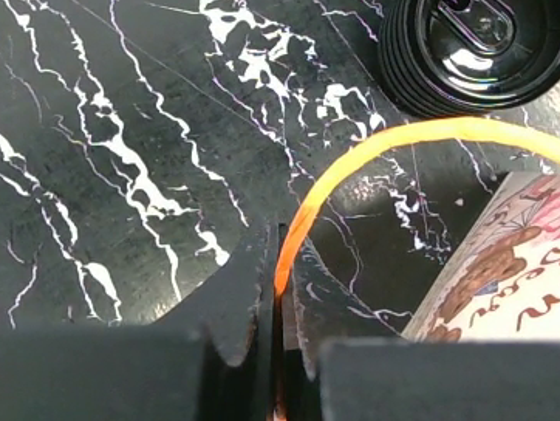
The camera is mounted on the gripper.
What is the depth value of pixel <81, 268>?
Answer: Roughly 14.8 in.
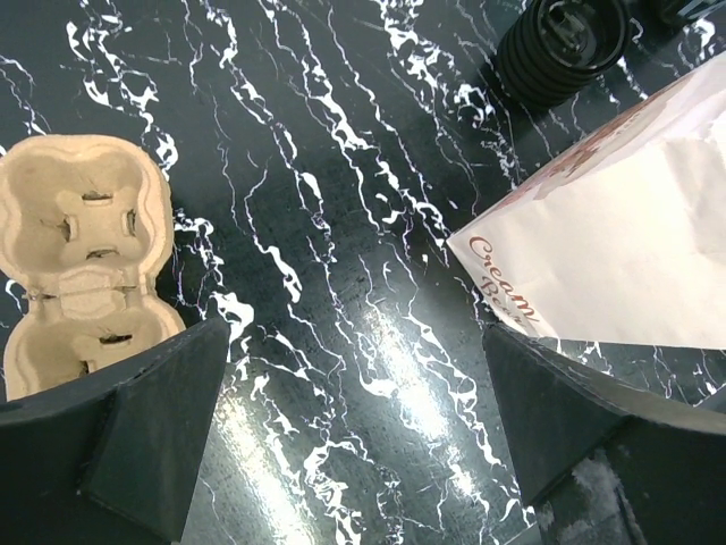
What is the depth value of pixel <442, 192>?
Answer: Roughly 16.5 in.
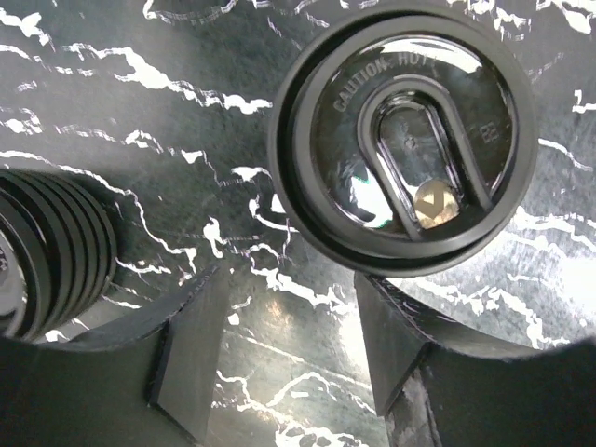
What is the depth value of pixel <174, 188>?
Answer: Roughly 8.5 in.
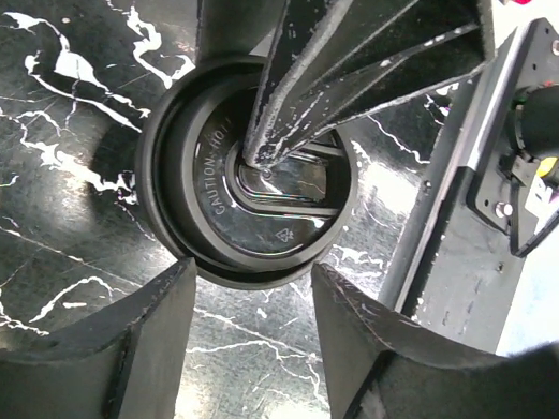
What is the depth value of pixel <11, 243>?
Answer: Roughly 7.8 in.
